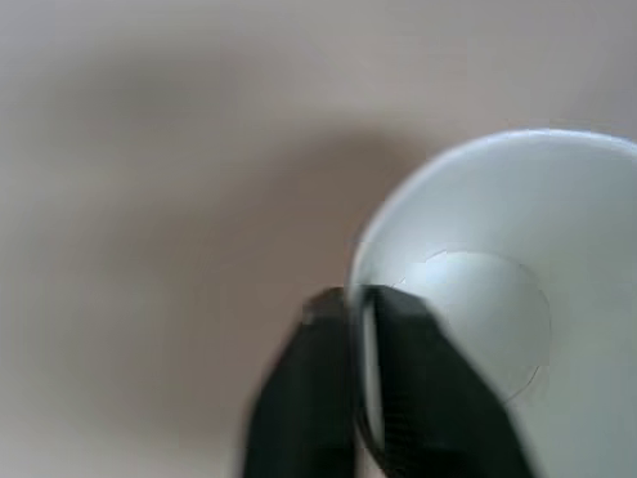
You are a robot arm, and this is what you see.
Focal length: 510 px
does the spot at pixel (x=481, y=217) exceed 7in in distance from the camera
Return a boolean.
false

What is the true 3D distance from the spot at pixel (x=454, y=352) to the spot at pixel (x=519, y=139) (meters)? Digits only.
0.040

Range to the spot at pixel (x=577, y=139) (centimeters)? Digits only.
8.7

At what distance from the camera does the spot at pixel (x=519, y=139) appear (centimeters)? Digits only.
8.9

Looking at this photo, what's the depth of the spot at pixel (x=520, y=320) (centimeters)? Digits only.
13.3

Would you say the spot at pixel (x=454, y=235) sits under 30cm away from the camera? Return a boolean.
true

